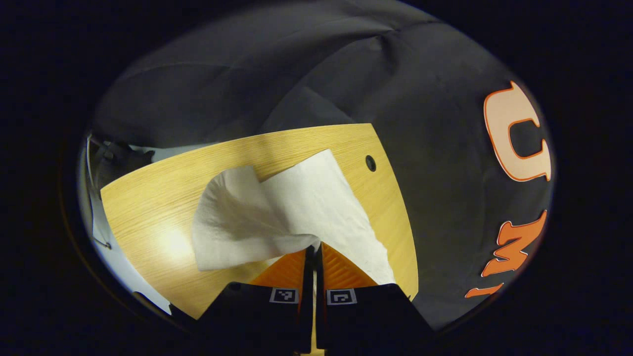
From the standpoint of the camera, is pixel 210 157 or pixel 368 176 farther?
pixel 368 176

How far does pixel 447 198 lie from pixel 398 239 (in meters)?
0.239

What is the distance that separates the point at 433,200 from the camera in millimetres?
441

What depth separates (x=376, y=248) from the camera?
365 mm

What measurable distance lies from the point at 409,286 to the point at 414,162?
66.7cm

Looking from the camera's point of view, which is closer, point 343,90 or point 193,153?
point 193,153

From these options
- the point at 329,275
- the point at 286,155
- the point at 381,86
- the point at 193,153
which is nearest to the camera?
the point at 329,275

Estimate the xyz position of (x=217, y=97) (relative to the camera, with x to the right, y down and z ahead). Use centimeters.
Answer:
(-30.8, -30.1, 35.4)

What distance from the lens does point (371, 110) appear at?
475 millimetres

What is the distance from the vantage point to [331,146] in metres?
0.374

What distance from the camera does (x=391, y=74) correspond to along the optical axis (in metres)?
0.319

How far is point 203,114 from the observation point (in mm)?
403

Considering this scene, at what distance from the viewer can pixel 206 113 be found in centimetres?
40.6

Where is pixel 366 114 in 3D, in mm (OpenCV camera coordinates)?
(178, -273, 496)

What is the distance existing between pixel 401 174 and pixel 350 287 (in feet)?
1.772

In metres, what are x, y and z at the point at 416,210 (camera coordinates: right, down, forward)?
(0.384, 0.126, 0.512)

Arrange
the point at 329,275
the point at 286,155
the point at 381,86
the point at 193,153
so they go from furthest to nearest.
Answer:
1. the point at 381,86
2. the point at 286,155
3. the point at 193,153
4. the point at 329,275

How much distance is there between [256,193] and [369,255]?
321 mm

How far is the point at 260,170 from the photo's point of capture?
0.253m

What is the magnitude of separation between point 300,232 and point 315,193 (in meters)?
0.088

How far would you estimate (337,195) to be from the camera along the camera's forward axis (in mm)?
332

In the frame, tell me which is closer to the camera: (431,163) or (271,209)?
(271,209)

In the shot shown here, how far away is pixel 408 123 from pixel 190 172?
22.41 inches
